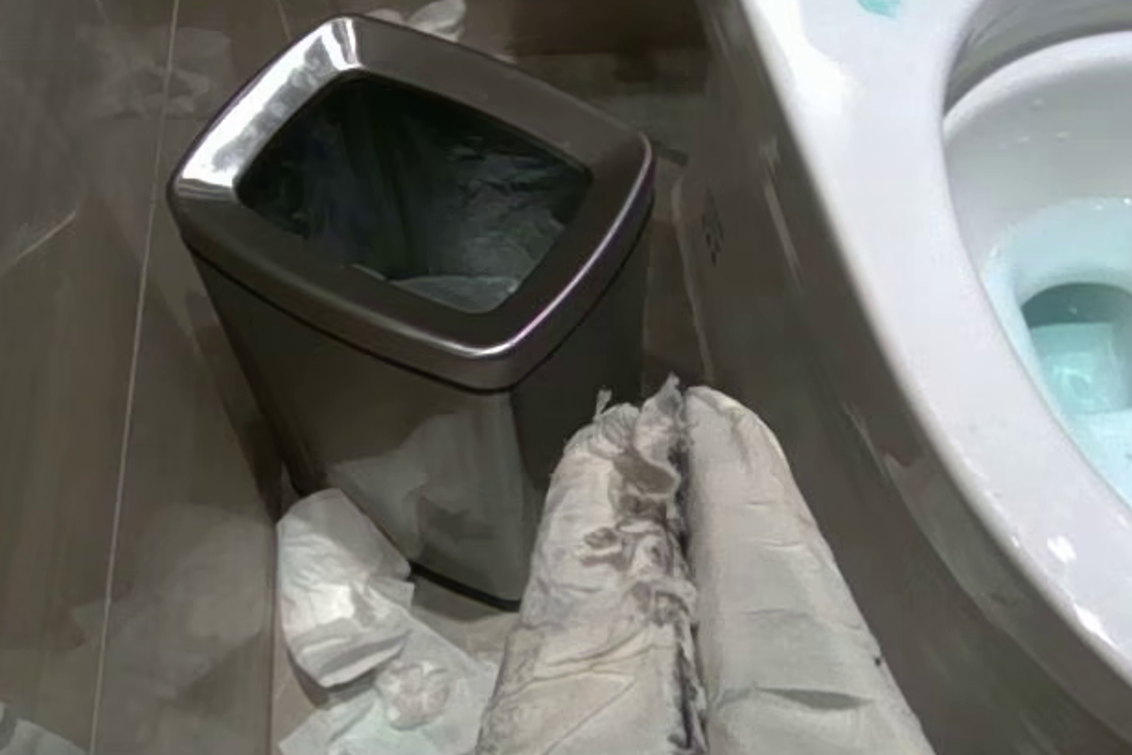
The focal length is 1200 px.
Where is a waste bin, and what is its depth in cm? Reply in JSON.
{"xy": [413, 196], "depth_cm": 74.4}
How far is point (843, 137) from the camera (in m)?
0.472
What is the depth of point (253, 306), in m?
0.656
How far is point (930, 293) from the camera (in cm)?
43.3
